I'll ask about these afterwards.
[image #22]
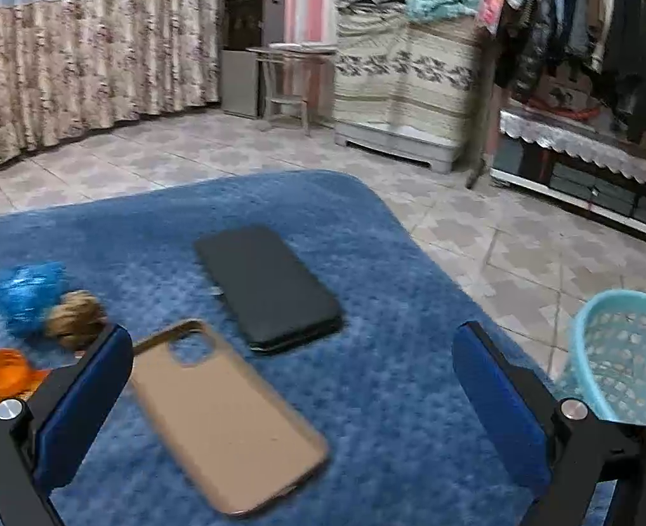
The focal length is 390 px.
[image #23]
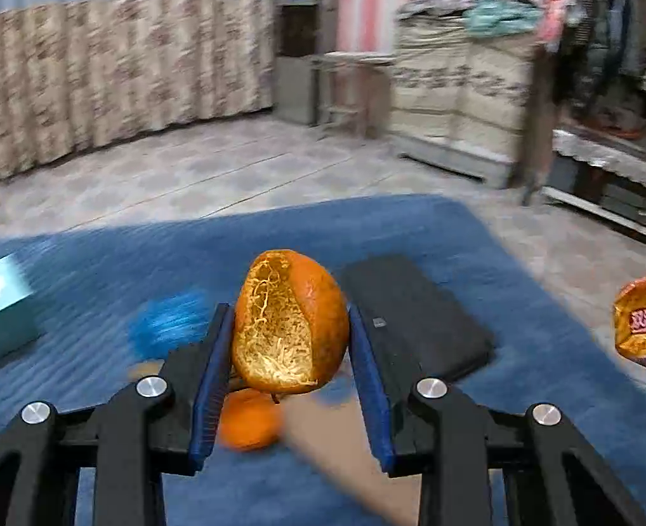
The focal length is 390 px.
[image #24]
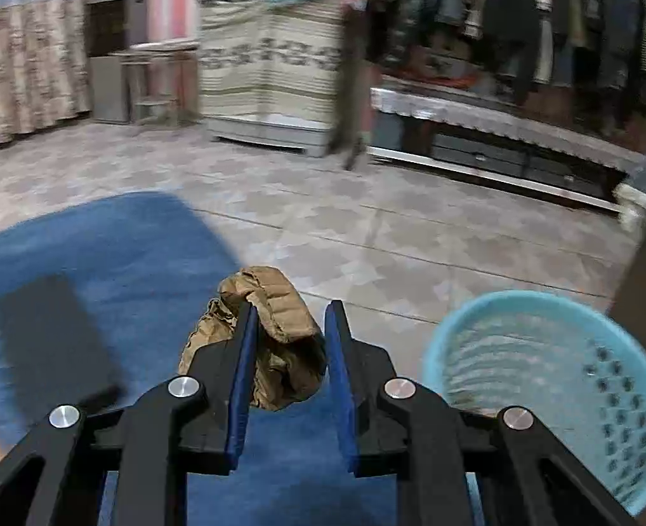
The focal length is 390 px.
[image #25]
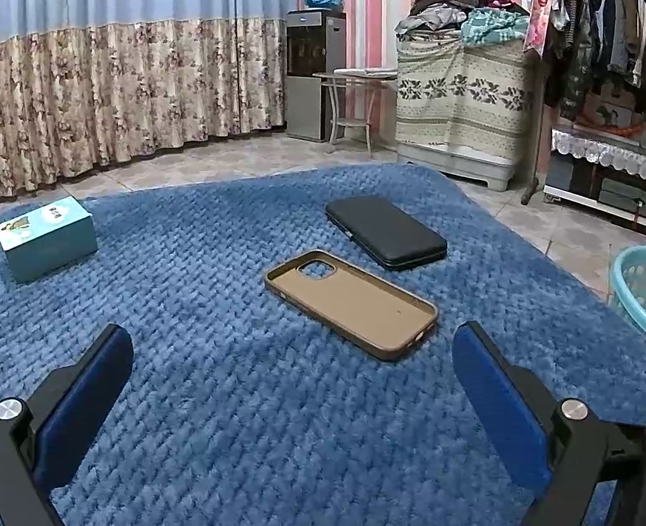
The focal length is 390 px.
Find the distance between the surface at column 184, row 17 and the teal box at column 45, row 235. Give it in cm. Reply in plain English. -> Just about 253.0 cm.
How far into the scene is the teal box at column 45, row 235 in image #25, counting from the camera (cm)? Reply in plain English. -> About 32.8 cm.
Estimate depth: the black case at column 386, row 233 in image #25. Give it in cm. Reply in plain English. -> I'd say 41.4 cm.
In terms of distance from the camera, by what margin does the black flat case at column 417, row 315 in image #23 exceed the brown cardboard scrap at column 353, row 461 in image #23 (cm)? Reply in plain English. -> By about 9.7 cm.
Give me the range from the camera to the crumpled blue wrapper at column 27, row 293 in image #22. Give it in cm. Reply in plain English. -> It's roughly 22.7 cm from the lens.
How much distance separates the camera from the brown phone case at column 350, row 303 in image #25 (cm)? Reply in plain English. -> Approximately 33.0 cm.
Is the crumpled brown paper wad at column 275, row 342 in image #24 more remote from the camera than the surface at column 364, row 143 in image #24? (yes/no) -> no
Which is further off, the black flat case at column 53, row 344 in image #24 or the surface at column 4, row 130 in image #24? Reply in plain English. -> The surface at column 4, row 130 in image #24, by depth.
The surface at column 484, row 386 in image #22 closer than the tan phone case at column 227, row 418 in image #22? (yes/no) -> yes
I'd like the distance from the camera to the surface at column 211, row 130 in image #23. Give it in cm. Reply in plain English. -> I'd estimate 251.0 cm.
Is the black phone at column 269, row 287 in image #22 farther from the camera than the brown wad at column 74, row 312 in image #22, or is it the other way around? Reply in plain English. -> It's the black phone.
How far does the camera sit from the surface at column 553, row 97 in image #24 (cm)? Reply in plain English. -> That's 178.1 cm.
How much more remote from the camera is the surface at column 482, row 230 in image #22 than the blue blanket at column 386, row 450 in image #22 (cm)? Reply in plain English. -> 130.6 cm more distance.
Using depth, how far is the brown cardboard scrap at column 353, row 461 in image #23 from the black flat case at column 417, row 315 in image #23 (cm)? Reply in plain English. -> Around 13.8 cm.
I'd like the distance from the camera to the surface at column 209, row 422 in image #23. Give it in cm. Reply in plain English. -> That's 7.5 cm.
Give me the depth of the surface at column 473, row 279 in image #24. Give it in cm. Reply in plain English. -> Somewhere near 123.9 cm.
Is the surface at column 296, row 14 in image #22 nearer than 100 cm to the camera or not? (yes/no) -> no
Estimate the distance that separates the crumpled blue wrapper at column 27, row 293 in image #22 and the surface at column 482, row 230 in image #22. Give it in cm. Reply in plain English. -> ~157.1 cm
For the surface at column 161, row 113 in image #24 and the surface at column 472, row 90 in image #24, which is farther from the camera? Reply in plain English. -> Looks like the surface at column 161, row 113 in image #24.
